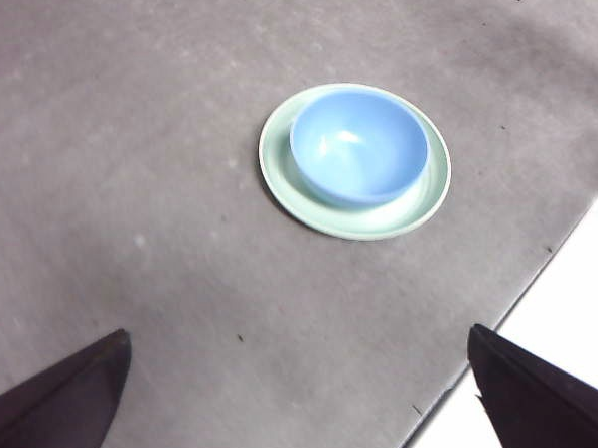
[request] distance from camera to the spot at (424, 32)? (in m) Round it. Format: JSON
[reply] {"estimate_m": 0.62}
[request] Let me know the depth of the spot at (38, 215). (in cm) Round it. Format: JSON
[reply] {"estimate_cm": 44}
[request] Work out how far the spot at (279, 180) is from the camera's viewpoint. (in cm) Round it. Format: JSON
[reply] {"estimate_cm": 47}
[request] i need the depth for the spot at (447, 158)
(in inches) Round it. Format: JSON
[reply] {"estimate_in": 19}
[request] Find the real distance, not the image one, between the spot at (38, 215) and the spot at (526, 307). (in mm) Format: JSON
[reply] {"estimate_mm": 471}
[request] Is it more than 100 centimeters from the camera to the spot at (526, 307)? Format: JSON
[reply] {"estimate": false}
